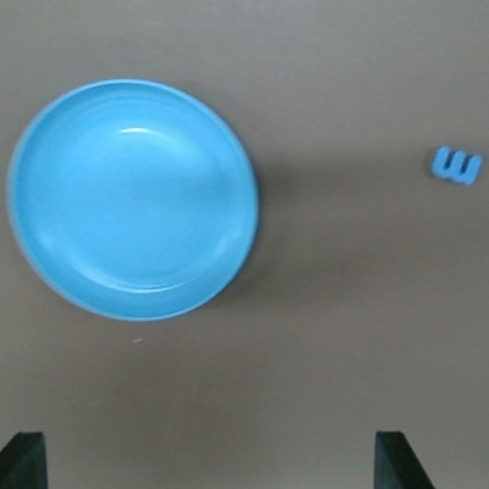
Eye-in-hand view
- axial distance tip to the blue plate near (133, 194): 30.3 centimeters
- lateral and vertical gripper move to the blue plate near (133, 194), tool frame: 8.5 centimeters to the left, 6.8 centimeters up
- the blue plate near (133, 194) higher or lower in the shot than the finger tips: higher
